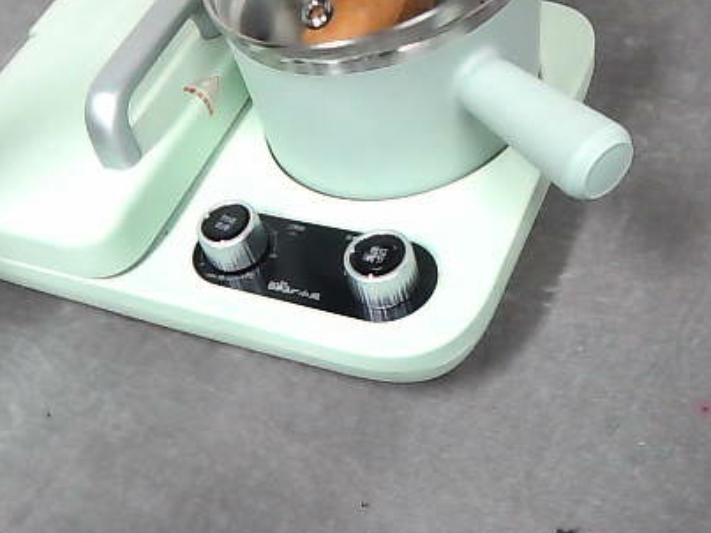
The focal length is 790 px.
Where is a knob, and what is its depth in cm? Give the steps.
Pixel: (233, 237)
Edges: (215, 207), (249, 267)
Size in the image = √((249 − 215)² + (267 − 207)²) = 69 px
True size ≈ 3.7 cm
Distance = focal length × true size / size in the image = 790 × 3.7 / 69 = 42.4 cm
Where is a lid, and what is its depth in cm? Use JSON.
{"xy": [299, 11], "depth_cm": 40.8}
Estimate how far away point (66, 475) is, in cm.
44.2
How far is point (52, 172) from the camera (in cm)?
45.0
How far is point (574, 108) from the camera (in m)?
0.323
